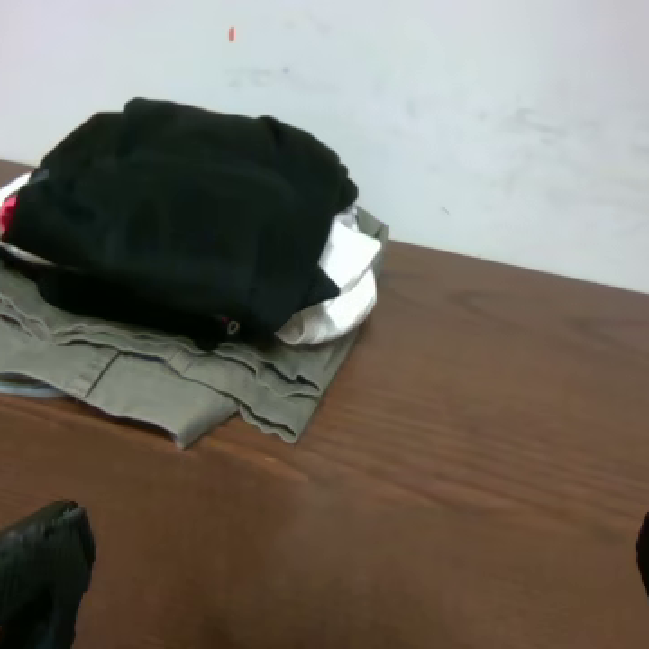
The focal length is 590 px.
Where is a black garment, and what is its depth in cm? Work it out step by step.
Pixel: (182, 199)
Opposite edges: (42, 166), (324, 242)
Apparent span = √((324 - 42)² + (242 - 166)²) = 292 px
Real span ≈ 18.6 cm
Depth = focal length × real span / apparent span = 590 × 18.6 / 292 = 37.6 cm
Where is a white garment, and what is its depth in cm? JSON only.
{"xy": [327, 321], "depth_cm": 37.6}
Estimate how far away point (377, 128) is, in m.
0.56
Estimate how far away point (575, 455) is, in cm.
37.7
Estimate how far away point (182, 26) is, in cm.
52.6
